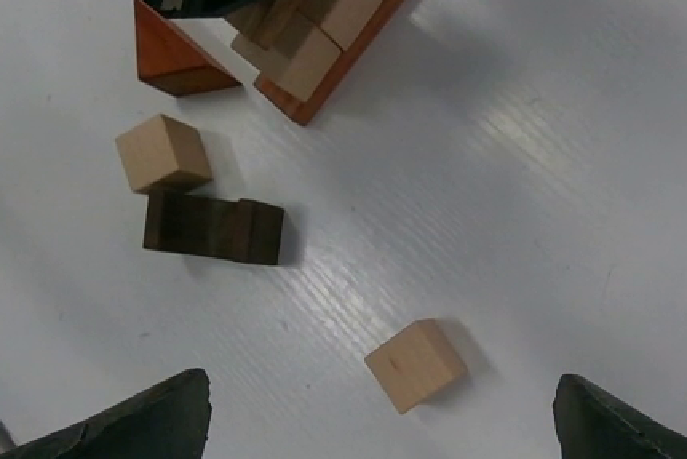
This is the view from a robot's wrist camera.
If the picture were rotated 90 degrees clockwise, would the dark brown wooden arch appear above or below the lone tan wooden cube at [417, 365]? Above.
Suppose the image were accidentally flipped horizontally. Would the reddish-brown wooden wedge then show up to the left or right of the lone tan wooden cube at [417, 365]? Right.
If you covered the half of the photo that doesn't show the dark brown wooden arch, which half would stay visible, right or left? Left.
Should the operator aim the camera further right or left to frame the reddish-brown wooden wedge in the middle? Left.
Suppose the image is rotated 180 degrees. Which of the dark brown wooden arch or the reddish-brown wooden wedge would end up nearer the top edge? The dark brown wooden arch.
